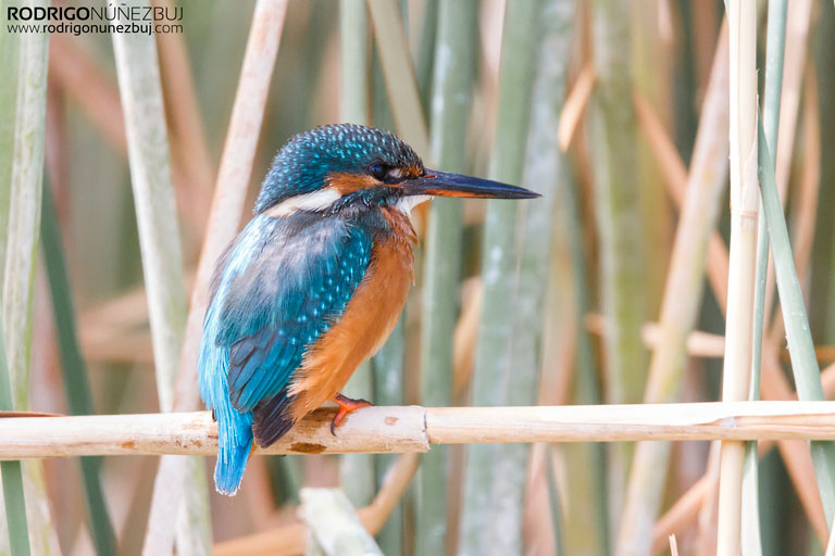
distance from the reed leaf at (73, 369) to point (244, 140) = 11 centimeters
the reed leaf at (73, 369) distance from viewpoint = 46 centimeters
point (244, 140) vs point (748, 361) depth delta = 7 centimeters
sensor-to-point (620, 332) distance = 47 centimeters
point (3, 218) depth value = 40 centimeters
